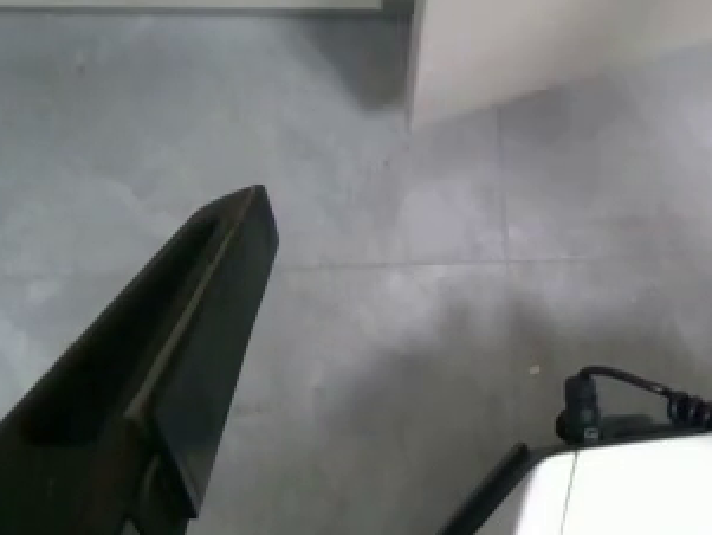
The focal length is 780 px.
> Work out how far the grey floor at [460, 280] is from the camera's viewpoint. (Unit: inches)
about 30.2 inches
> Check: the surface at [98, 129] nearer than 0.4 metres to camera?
no
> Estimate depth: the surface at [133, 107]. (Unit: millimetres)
about 794 millimetres
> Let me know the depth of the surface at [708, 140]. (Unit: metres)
about 0.780 metres
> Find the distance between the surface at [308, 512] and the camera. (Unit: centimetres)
about 73.5 centimetres
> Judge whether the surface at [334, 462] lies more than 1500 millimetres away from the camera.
no
